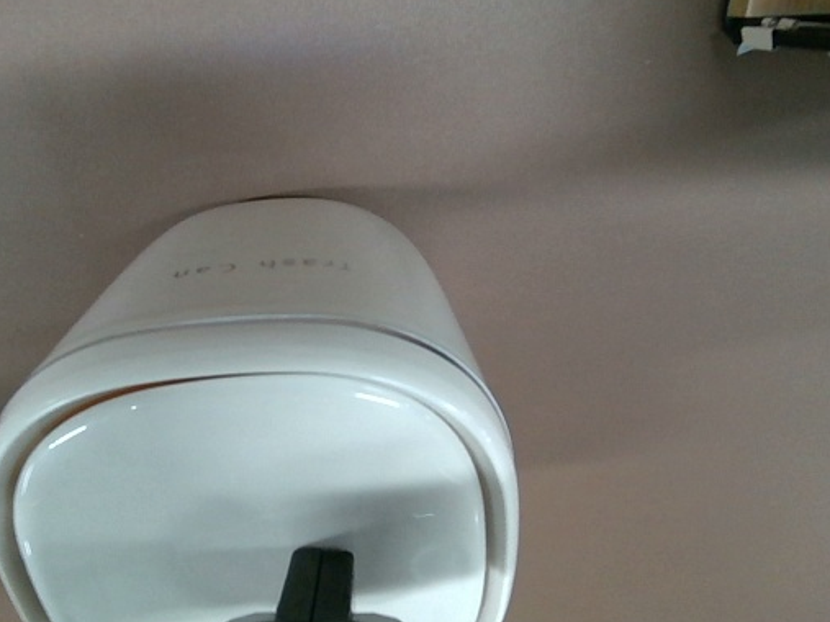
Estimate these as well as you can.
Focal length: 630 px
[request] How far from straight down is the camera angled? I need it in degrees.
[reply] 26
